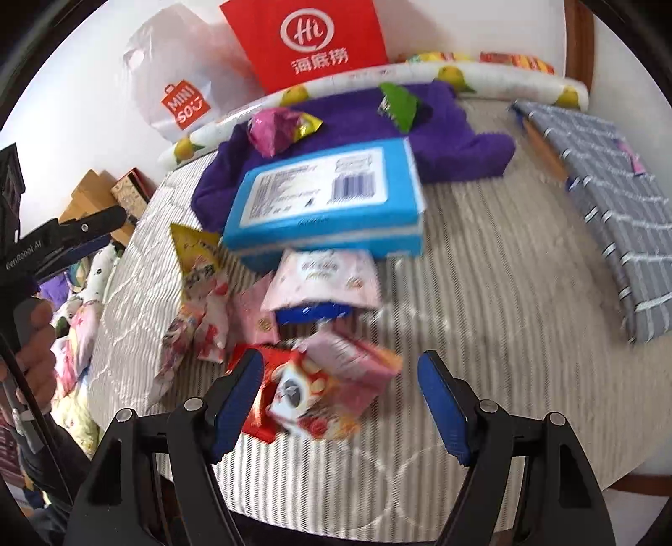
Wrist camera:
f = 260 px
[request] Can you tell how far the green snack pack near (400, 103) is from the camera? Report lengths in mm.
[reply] Roughly 256 mm from the viewpoint.
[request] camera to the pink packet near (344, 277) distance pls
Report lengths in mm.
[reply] I'd estimate 168 mm.
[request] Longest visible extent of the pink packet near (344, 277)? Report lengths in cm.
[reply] I'd say 7.2 cm.
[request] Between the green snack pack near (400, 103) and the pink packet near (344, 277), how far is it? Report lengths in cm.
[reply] About 24.6 cm, straight-line.
